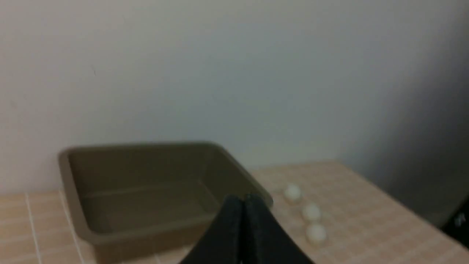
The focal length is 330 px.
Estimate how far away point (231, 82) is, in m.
0.646
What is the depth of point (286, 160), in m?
0.861
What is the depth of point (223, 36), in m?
0.582
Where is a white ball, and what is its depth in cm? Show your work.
Pixel: (316, 235)
Edge pixels: (306, 234), (326, 234)
Span in pixels = 326 − 306 = 20 px
Real span ≈ 3.7 cm
Distance from the camera = focal length × real span / span in pixels = 330 × 3.7 / 20 = 61.0 cm
